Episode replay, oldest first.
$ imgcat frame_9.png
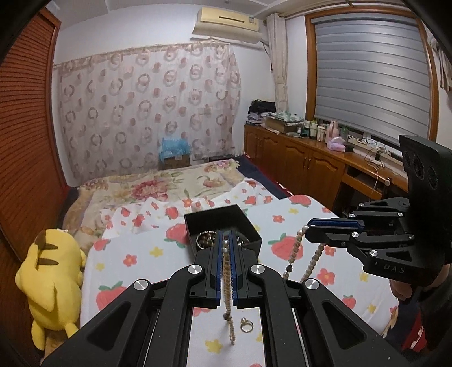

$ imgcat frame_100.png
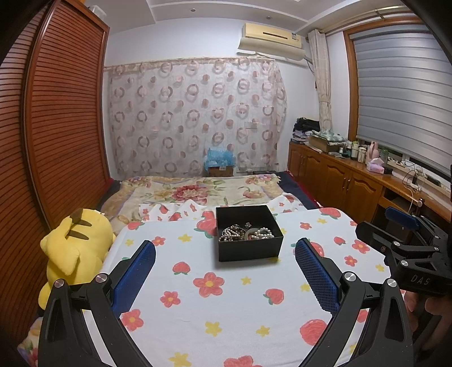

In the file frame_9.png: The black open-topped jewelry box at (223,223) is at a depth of 1.4 feet.
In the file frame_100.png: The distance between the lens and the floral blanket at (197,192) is 4.2 feet.
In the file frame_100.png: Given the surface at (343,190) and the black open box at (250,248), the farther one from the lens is the surface at (343,190).
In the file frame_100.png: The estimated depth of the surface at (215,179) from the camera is 4.9 feet.
